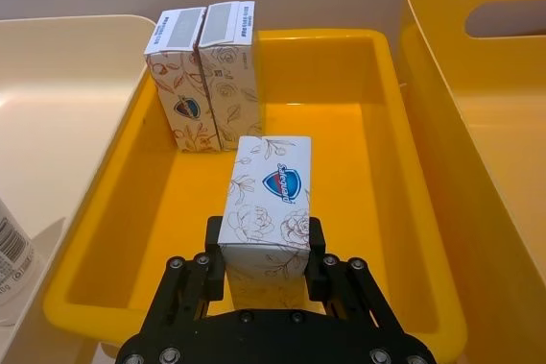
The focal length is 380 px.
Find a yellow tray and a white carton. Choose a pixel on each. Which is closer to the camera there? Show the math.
Yellow tray: pixel (355, 165), depth ≈ 29.4 cm
White carton: pixel (269, 198), depth ≈ 15.7 cm
Compare the depths: 15.7 < 29.4
Closer to the camera: white carton
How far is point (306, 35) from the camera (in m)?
0.303
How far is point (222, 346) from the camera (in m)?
0.113
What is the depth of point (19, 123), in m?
0.377
